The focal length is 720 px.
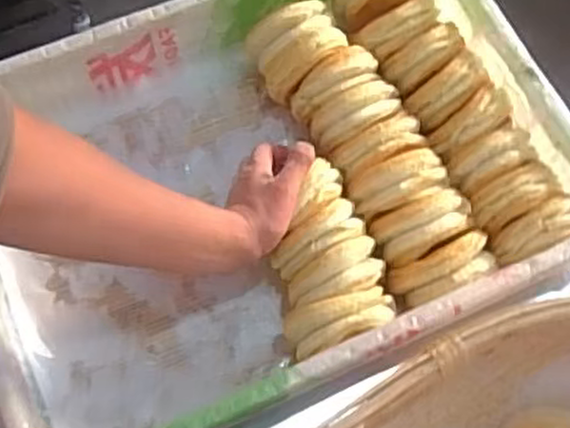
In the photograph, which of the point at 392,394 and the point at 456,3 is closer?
the point at 392,394

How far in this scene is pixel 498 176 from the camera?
718 millimetres

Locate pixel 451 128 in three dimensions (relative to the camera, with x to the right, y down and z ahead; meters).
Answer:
(0.169, -0.086, 0.745)

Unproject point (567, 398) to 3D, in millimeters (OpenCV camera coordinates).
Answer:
(245, 160, 631)

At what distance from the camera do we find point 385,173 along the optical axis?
2.362 feet

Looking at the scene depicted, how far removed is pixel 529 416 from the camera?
64.2 centimetres

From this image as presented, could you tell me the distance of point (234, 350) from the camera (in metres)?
0.74

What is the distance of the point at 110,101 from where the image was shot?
0.82 metres

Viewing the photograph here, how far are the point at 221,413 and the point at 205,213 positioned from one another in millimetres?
169

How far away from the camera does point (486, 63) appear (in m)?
0.78

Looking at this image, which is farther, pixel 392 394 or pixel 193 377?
pixel 193 377

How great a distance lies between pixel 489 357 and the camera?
0.63m

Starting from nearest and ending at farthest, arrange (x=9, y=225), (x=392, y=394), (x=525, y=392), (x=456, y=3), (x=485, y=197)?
(x=9, y=225) < (x=392, y=394) < (x=525, y=392) < (x=485, y=197) < (x=456, y=3)

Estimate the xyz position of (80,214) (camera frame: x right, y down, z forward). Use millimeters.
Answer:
(-149, 1, 525)

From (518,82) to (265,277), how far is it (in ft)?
1.09

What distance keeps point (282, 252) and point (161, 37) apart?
26.9 centimetres

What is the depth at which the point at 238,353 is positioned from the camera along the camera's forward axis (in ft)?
2.41

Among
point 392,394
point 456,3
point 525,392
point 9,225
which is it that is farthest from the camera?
point 456,3

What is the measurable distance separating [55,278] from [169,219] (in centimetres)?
23.1

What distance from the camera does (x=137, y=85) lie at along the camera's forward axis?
2.724 ft

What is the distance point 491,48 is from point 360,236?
0.845 feet

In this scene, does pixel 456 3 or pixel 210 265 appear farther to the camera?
pixel 456 3

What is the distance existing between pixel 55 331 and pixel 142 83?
0.30 metres
